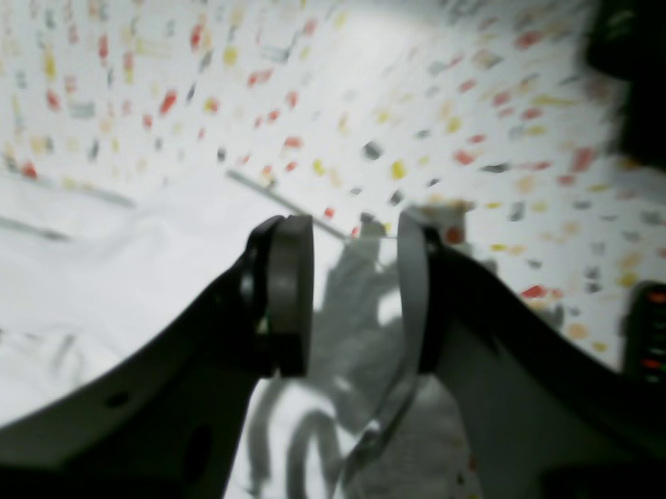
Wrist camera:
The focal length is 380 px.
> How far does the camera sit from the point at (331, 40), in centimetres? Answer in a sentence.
Along the camera's viewing axis, the point at (331, 40) is 30.4 centimetres out.
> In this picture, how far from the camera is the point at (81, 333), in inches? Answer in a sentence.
Looking through the camera, the point at (81, 333) is about 10.4 inches away.
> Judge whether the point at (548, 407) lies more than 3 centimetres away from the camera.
yes
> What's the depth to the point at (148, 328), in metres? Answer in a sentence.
The range from the camera to the point at (148, 328) is 0.265 metres.
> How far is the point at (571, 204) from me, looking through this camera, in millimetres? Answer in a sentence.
In this image, the depth of the point at (571, 204) is roughly 272 millimetres.
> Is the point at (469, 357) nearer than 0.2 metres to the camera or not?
yes
